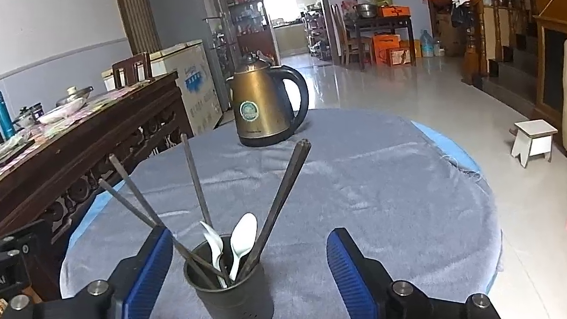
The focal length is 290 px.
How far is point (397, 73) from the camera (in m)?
3.205
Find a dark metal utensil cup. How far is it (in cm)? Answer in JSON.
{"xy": [241, 308], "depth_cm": 25.3}
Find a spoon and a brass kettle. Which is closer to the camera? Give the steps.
Spoon: pixel (243, 234), depth: about 28.1 cm
Brass kettle: pixel (264, 114), depth: about 70.3 cm
Comparison: 28.1 < 70.3
Closer: spoon
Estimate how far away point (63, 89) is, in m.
1.620
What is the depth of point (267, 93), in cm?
69.2
